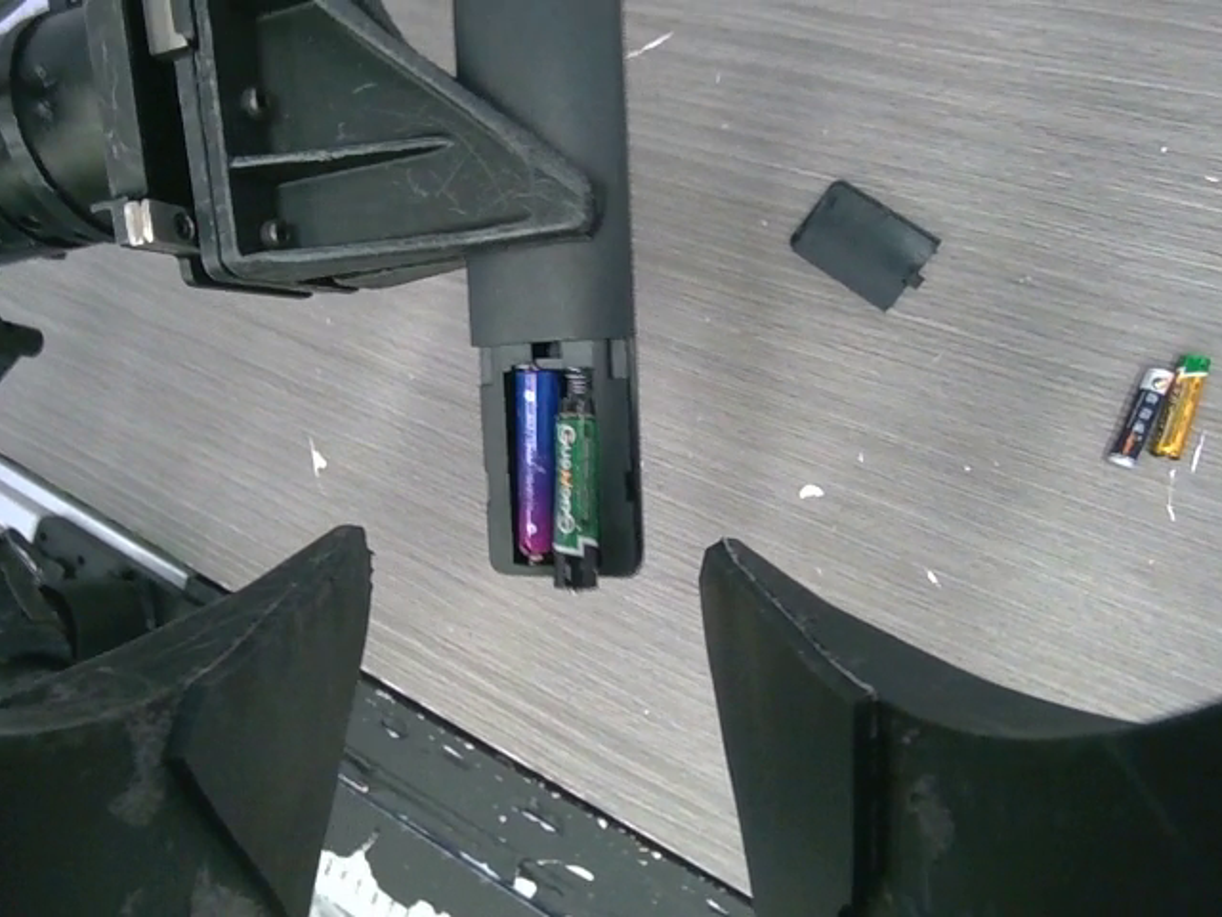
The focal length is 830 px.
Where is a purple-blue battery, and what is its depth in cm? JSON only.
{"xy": [533, 449], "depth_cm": 19.0}
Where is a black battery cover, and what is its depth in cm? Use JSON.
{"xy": [865, 241], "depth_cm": 38.0}
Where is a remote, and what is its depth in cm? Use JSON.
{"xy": [550, 293], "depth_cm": 18.4}
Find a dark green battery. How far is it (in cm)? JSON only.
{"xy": [575, 480], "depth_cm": 18.5}
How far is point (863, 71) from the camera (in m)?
0.385
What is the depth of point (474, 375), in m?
0.456
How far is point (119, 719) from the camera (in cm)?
6.6
